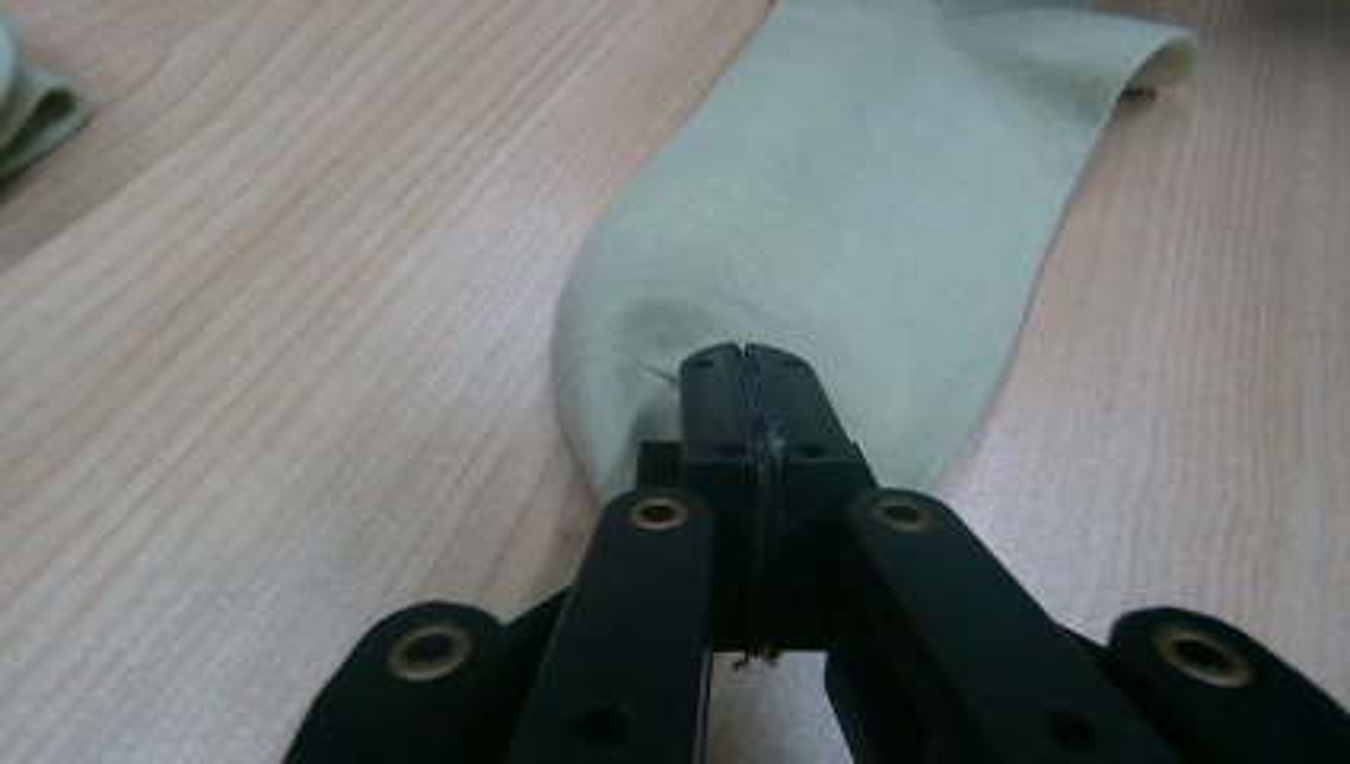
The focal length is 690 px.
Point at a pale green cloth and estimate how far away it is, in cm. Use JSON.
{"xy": [42, 113], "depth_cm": 13.3}
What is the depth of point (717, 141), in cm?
13.8
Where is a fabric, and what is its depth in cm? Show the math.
Pixel: (832, 227)
Endpoints: (680, 133), (1015, 337)
Span in the image = √((1015 - 680)² + (337 - 133)²) = 392 px
Real span ≈ 7.5 cm
Depth = focal length × real span / span in the image = 690 × 7.5 / 392 = 13.2 cm
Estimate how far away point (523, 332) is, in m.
0.122
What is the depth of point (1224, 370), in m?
0.129
